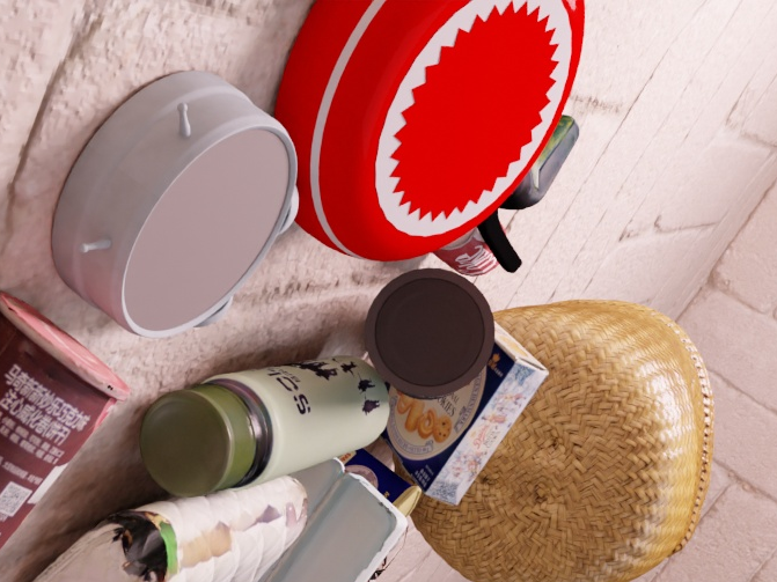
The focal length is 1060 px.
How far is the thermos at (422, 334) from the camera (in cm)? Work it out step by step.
Edges: (429, 268), (429, 399)
Actual size across the view ≈ 9.8 cm
Size in the image = 399 - 268 = 131 px
Depth = focal length · actual size / size in the image = 1060 · 9.8 / 131 = 79.3 cm
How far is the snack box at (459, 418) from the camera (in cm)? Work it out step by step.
Edges: (505, 330), (407, 471)
Actual size across the view ≈ 15.4 cm
Size in the image = √((505 - 407)² + (471 - 330)²) = 172 px
Depth = focal length · actual size / size in the image = 1060 · 15.4 / 172 = 94.9 cm
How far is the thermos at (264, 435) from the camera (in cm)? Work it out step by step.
Edges: (138, 449), (388, 391)
Actual size across the view ≈ 17.6 cm
Size in the image = √((388 - 138)² + (449 - 391)²) = 257 px
Depth = focal length · actual size / size in the image = 1060 · 17.6 / 257 = 72.6 cm
